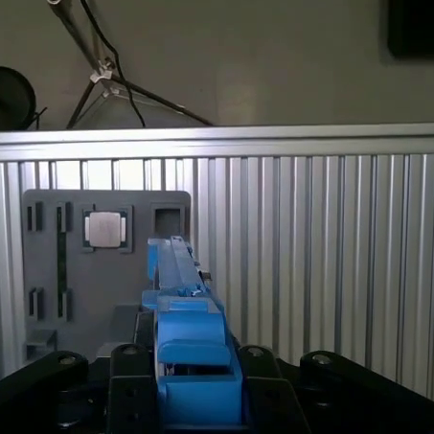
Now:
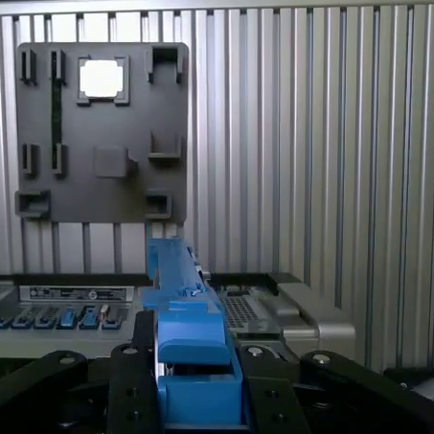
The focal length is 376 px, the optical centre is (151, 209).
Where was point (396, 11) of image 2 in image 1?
[392, 160]
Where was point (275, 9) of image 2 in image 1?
[275, 156]
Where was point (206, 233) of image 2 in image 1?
hidden
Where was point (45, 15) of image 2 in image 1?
[49, 161]
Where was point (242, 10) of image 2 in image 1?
[243, 157]
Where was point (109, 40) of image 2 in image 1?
[113, 188]
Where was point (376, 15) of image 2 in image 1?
[373, 163]
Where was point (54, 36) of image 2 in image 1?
[58, 183]
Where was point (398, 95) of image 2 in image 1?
[395, 239]
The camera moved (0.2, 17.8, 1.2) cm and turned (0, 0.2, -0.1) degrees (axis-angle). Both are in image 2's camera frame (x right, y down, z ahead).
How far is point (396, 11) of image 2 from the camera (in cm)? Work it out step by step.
Match in image 1: (392, 160)
Lens distortion: small
Corrected for the turn = (392, 160) rotated by (0, -0.2, 0.1) degrees = (390, 161)
Parallax in y = 161 - 11 = 150 px
Pixels from centre = 161 - 209 = -48 px
Depth = (focal length * move down - pixels from centre * move ahead) / parallax = (376 * 17.8 - (-48) * 1.2) / 150 = (6692.8 - (-57.6)) / 150 = 6750.4 / 150 = 45.0 cm
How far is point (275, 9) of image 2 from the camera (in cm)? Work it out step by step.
Match in image 1: (275, 156)
Lens distortion: small
Corrected for the turn = (275, 156) rotated by (0, -0.2, 0.1) degrees = (274, 156)
Parallax in y = 156 - 9 = 147 px
Pixels from centre = 156 - 209 = -53 px
Depth = (focal length * move down - pixels from centre * move ahead) / parallax = (376 * 17.8 - (-53) * 1.2) / 147 = (6692.8 - (-63.6)) / 147 = 6756.4 / 147 = 46.0 cm
